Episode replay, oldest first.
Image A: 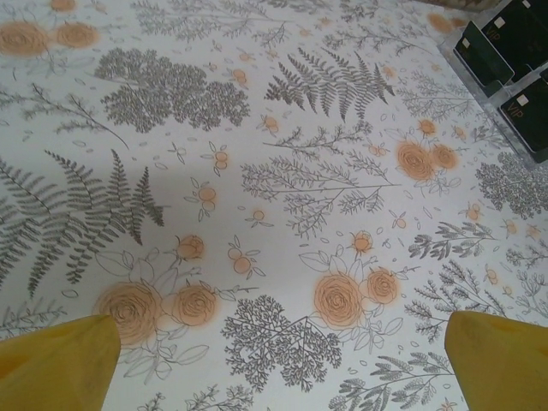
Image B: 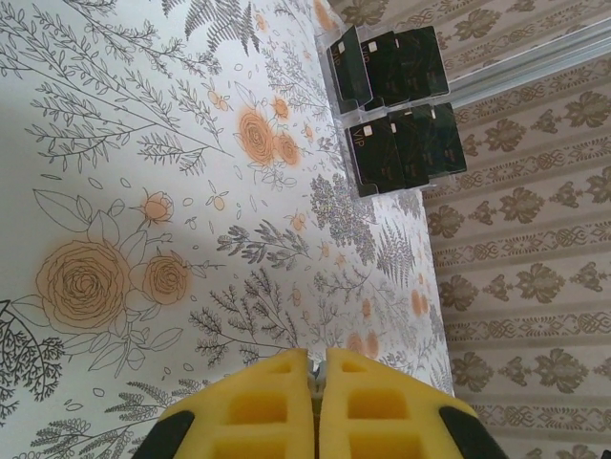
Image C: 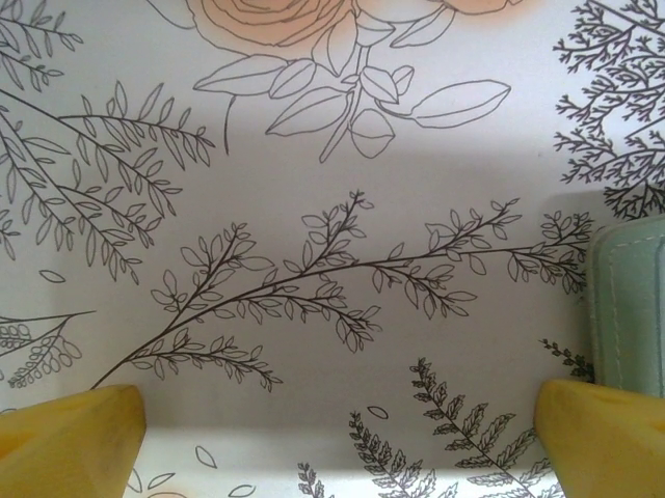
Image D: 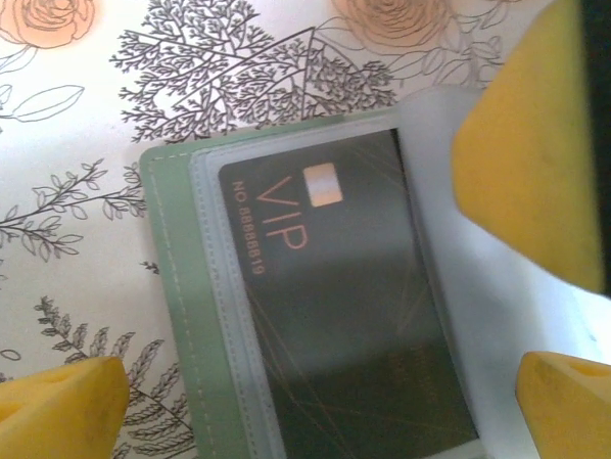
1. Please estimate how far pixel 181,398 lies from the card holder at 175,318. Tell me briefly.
~2.3 cm
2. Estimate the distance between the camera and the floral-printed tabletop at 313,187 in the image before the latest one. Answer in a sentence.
I'd say 8.6 cm.
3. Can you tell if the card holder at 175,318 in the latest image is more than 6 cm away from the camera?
yes
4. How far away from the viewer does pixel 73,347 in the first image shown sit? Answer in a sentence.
That's 7.4 cm.
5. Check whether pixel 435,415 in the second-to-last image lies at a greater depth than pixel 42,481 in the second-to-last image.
yes
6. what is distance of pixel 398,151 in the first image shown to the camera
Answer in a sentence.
The camera is 33.9 cm from pixel 398,151 in the first image shown.
